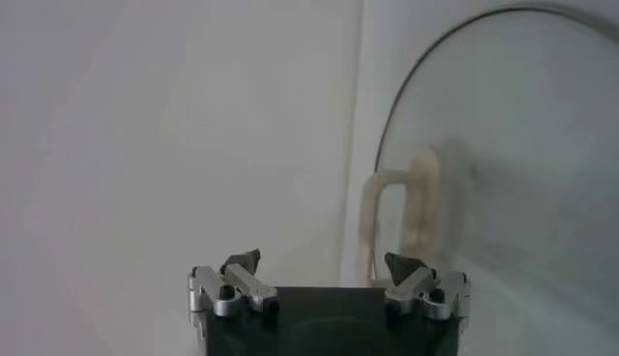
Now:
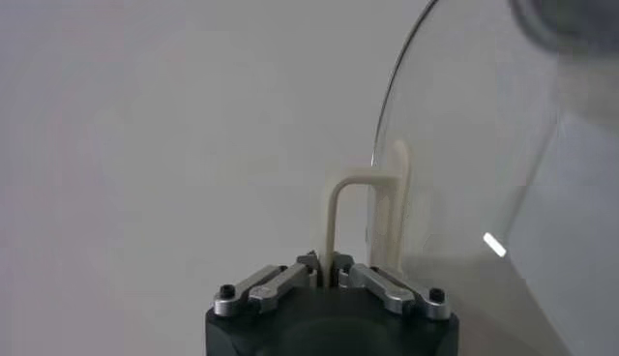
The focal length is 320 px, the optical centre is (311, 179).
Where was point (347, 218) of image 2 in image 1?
[132, 259]
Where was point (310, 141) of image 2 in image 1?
[54, 153]
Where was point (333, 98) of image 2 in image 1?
[74, 91]
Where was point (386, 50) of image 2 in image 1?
[133, 31]
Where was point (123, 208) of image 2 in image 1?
out of view
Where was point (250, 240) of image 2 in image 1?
out of view
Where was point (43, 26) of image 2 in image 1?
out of view
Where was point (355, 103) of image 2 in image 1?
[107, 99]
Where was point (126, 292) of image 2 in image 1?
out of view
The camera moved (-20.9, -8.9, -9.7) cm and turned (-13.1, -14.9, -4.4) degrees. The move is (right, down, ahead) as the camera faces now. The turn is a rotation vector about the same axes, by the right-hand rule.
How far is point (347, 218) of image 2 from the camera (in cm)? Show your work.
Same point in image 1: (132, 259)
Lens distortion: small
Corrected for the turn = (132, 259) rotated by (13.1, 14.9, 4.4) degrees = (230, 171)
Shift in x = 230 − 347 = -117 px
Pixels from centre = 230 − 311 = -81 px
Depth = (focal length × move right − pixels from centre × move ahead) / shift = (320 × (-20.9) − (-81) × (-9.7)) / (-117) = (-6688 − 785.7) / (-117) = -7473.7 / (-117) = 63.9 cm
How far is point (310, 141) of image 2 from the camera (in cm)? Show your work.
Same point in image 1: (54, 153)
Lens distortion: small
Corrected for the turn = (54, 153) rotated by (13.1, 14.9, 4.4) degrees = (166, 71)
Shift in x = 166 − 310 = -144 px
Pixels from centre = 166 − 311 = -145 px
Depth = (focal length × move right − pixels from centre × move ahead) / shift = (320 × (-20.9) − (-145) × (-9.7)) / (-144) = (-6688 − 1406.5) / (-144) = -8094.5 / (-144) = 56.2 cm
